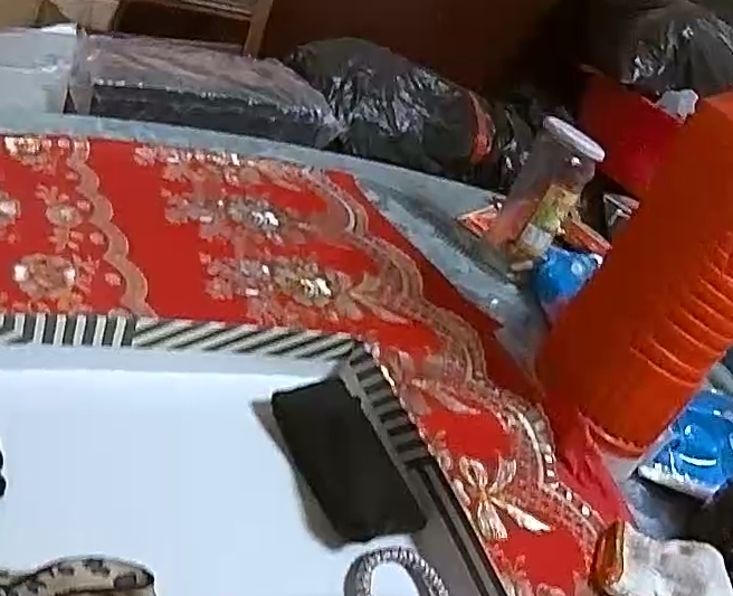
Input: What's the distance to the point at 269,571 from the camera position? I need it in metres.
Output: 0.306 m
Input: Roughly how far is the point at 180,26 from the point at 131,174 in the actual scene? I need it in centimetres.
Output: 67.6 cm
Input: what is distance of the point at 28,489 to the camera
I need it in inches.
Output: 10.9 in
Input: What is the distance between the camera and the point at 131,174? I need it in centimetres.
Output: 58.3 cm
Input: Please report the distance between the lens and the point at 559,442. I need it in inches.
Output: 20.0 in
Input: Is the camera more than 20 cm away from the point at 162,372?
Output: yes
